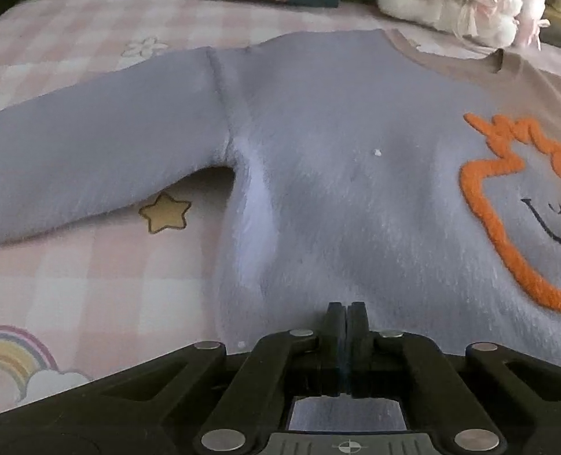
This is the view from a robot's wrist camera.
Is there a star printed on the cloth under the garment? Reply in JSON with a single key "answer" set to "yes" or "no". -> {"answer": "yes"}
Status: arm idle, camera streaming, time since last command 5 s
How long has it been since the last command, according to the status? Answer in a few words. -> 5 s
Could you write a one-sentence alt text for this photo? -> A greyish-blue long-sleeved top with an orange fuzzy outline on it lies spread over a pink checked cloth, with a black gripper in the foreground.
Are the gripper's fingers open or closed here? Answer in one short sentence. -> The gripper looks closed, with its fingertips together.
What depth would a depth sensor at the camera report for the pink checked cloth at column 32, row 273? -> About 6.8in.
